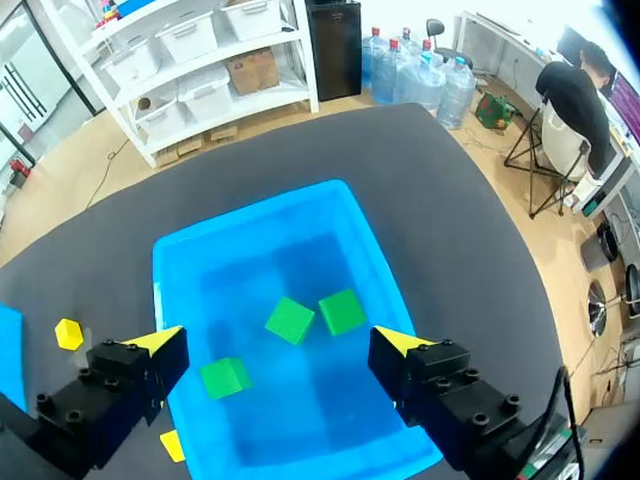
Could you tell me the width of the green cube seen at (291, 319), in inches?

1.2 inches

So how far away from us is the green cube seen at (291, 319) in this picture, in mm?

190 millimeters

